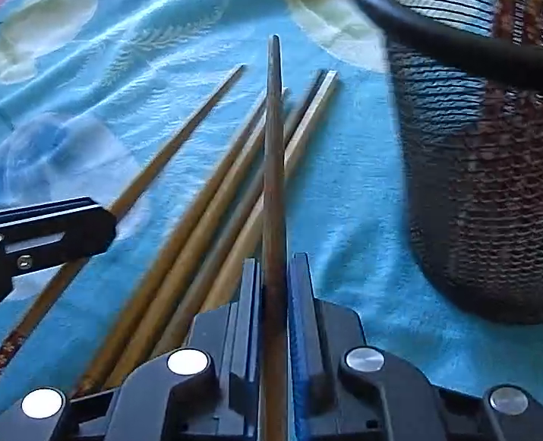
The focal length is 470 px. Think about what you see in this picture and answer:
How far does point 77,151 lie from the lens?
23.5cm

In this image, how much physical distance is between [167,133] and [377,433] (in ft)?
0.596

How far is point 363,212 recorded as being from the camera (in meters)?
0.164

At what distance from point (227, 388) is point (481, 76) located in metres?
0.067

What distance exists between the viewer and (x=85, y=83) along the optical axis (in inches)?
10.76

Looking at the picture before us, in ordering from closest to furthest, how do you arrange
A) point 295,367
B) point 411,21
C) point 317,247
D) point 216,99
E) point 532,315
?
point 411,21 → point 295,367 → point 532,315 → point 317,247 → point 216,99

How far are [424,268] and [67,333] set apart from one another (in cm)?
13.6

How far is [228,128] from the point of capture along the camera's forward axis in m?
0.210

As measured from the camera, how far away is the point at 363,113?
189mm

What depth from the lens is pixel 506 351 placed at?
0.397ft

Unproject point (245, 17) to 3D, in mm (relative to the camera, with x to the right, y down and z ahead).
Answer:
(-15, -120, 258)

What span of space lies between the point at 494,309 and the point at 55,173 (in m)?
0.215

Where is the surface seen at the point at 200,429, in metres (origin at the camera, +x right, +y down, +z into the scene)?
(-0.012, 0.036, 0.073)

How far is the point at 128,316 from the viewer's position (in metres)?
0.162

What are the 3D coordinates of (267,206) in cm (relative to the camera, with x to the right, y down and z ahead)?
(-0.1, -0.4, 14.5)

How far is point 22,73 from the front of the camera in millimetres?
321

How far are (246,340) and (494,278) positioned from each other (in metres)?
0.069

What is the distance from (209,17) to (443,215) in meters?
0.216

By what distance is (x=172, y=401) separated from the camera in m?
0.075

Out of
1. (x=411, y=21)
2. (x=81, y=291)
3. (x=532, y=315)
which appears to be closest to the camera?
(x=411, y=21)

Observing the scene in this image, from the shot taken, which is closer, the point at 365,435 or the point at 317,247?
the point at 365,435

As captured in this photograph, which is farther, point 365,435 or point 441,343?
point 441,343

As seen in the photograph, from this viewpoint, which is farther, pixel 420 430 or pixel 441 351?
pixel 441 351
